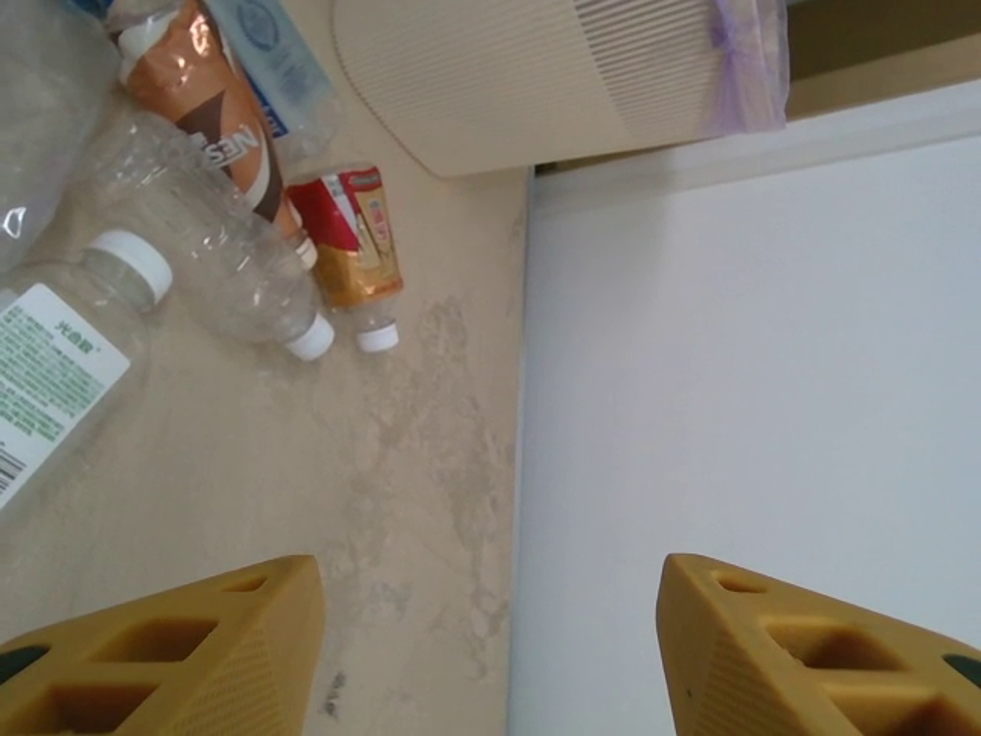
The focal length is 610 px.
Query: If the white label moves right, does it get farther from the gripper?
(A) No
(B) Yes
Result: A
Query: Would the gripper's fingertips pass the white label on a forward move of 40 cm?
(A) No
(B) Yes
Result: B
Query: which way do i move the gripper sideways to line up with the white-capped bottle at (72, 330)?
(A) right
(B) left
Result: B
